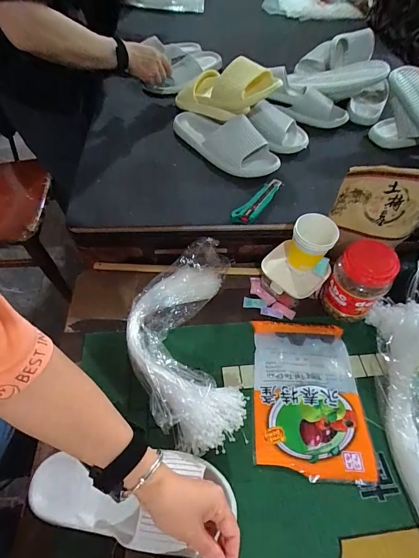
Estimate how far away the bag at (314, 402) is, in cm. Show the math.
Edges: (314, 325), (314, 482)
Physical size parallel to the image plane ≈ 25.6 cm
Size in pixels = 482 - 325 = 157 px
Focal length ≈ 310 px
Depth = focal length × physical size / size in pixels = 310 × 25.6 / 157 = 50.5 cm
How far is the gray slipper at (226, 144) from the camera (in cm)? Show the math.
Edges: (184, 111), (264, 176)
Physical size parallel to the image plane ≈ 23.3 cm
Size in pixels = √((264 - 184)² + (176 - 111)²) = 103 px
Depth = focal length × physical size / size in pixels = 310 × 23.3 / 103 = 70.1 cm
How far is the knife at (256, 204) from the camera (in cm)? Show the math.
Edges: (233, 223), (281, 182)
Physical size parallel to the image plane ≈ 12.7 cm
Size in pixels = √((281 - 233)² + (223 - 182)²) = 63 px
Depth = focal length × physical size / size in pixels = 310 × 12.7 / 63 = 62.5 cm
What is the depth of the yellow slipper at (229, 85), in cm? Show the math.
Edges: (175, 104), (282, 83)
Physical size parallel to the image plane ≈ 25.1 cm
Size in pixels = √((282 - 175)² + (104 - 83)²) = 109 px
Depth = focal length × physical size / size in pixels = 310 × 25.1 / 109 = 71.4 cm
